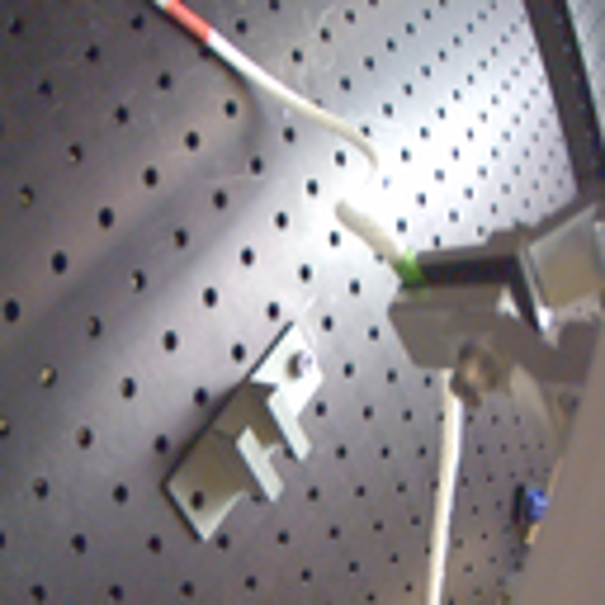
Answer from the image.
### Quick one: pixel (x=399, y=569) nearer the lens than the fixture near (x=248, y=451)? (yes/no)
No

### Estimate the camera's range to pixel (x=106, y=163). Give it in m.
I'd estimate 0.198 m.

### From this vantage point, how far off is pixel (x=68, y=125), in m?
Maybe 0.187 m.

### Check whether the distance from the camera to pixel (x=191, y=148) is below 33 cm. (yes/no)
Yes

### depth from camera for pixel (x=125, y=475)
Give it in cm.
About 20.2 cm from the camera.

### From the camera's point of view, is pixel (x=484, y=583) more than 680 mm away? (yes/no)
No

